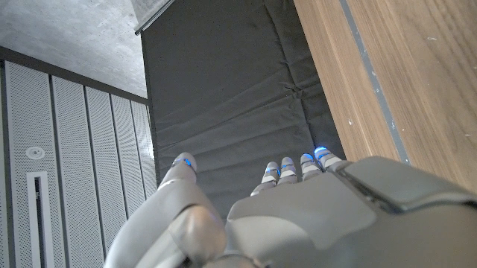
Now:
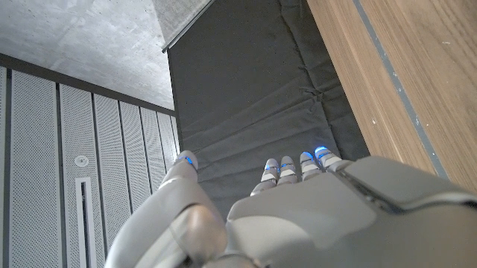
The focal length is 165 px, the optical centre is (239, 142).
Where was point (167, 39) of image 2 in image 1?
[140, 20]
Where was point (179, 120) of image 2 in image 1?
[153, 111]
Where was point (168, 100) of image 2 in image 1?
[142, 88]
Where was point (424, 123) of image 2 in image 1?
[400, 128]
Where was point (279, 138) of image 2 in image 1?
[257, 135]
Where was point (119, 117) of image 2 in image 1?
[85, 105]
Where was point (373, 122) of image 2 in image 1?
[349, 123]
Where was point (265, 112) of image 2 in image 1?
[244, 106]
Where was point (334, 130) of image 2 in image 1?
[312, 129]
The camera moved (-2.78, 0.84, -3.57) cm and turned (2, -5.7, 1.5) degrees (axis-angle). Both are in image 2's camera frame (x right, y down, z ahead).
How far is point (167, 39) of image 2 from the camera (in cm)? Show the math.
In image 1: (140, 20)
Lens distortion: small, but non-square pixels can throw off triangulation
Estimated depth ≈ 117.9 cm
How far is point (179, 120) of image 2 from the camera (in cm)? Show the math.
In image 1: (153, 111)
Lens distortion: small
With the camera's turn undone = (153, 111) rotated by (-2, 5.7, -1.5) degrees = (173, 120)
Shift in x = 173 - 179 = -6 px, too small to triangulate
Estimated depth ≈ 102.6 cm
